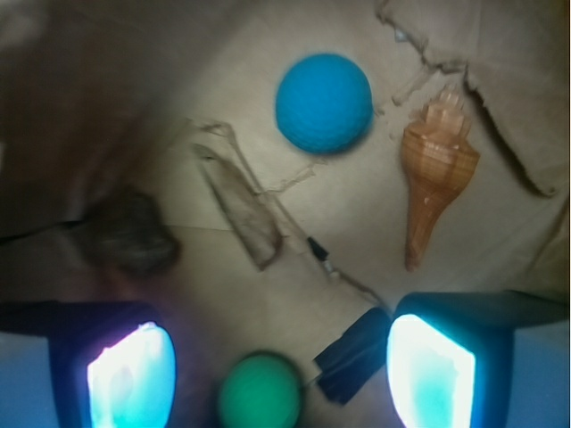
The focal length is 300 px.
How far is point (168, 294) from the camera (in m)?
0.165
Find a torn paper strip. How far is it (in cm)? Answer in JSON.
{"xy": [237, 204], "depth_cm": 13.0}
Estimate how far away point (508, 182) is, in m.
0.128
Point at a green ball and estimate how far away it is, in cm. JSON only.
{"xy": [260, 393], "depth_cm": 13.1}
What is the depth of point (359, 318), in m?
0.149
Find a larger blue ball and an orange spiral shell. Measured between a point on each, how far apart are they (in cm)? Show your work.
Larger blue ball: at (324, 103), depth: about 11.2 cm
Orange spiral shell: at (434, 168), depth: about 11.7 cm
Gap across the image: about 5.2 cm
Depth gap = 11.7 - 11.2 = 0.5 cm
Distance = sqrt(gap across the image^2 + depth gap^2) = sqrt(5.2^2 + 0.5^2) = 5.2 cm
